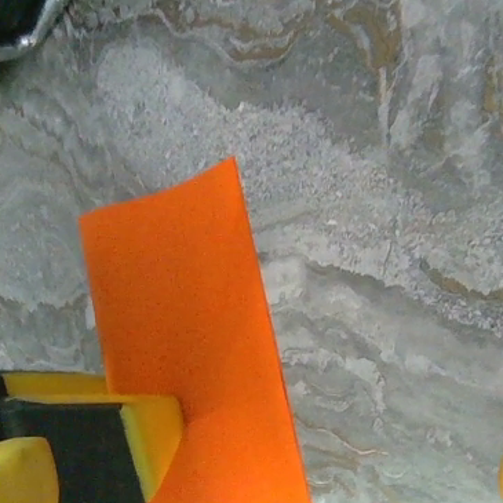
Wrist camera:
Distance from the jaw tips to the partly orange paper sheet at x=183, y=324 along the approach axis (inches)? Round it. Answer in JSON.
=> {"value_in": 5}
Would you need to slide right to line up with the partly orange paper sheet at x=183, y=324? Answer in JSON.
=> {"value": false}
